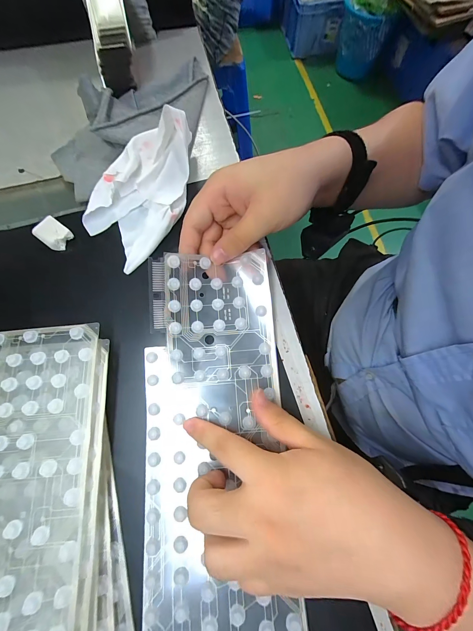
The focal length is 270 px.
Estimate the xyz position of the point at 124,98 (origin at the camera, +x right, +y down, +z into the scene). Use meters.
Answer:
(-0.132, -0.254, 0.311)

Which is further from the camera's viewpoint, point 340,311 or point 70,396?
point 340,311

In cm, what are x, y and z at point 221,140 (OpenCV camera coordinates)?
(-1.8, -20.7, 31.4)

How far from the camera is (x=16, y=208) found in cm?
28.6

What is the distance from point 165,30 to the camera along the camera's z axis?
0.37 metres

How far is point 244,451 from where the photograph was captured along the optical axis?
0.18 m

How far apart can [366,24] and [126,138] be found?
2.06 m

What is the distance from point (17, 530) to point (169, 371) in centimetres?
14.1

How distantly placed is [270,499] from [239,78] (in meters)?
1.32

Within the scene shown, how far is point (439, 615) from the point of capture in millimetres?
139

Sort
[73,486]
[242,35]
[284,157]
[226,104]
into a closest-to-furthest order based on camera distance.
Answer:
[73,486] < [284,157] < [226,104] < [242,35]

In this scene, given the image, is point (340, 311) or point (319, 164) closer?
point (319, 164)

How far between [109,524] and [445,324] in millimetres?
308

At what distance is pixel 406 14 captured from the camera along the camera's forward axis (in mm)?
1485

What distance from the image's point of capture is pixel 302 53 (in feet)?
6.21

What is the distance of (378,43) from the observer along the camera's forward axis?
1.57 m

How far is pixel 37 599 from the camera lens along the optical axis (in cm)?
17.1

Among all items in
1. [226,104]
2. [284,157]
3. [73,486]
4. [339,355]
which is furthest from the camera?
[226,104]

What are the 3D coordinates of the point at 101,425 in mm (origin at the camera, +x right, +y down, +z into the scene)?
(-104, 85, 206)

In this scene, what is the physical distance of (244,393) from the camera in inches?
8.80

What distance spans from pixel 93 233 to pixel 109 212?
2.7 cm

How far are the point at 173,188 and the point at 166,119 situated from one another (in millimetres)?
59
